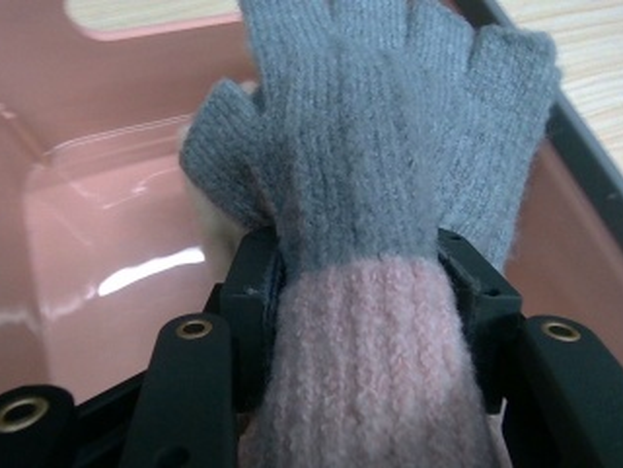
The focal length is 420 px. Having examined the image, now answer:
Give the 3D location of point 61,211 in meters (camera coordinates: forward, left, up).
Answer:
(0.185, 0.110, 0.010)

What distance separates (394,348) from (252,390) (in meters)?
0.03

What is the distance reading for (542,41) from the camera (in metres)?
0.12

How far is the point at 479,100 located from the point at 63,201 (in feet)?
0.57

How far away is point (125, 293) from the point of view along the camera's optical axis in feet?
0.58

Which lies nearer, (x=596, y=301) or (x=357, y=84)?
(x=357, y=84)

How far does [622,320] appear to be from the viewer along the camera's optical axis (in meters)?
0.13

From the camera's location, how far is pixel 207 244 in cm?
18.6

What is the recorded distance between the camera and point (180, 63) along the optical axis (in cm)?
18.0

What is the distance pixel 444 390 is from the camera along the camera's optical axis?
67 millimetres

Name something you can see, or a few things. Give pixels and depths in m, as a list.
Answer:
- grey knitted glove [388,147]: 0.087 m
- pink bin [98,234]: 0.184 m

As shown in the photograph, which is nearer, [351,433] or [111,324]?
[351,433]

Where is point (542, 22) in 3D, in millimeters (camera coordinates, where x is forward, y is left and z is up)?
(284, -157, 144)

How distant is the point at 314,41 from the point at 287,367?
0.07m

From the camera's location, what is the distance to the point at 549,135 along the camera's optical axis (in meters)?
0.12

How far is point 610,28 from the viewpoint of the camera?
0.29 metres

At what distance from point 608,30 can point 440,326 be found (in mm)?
327
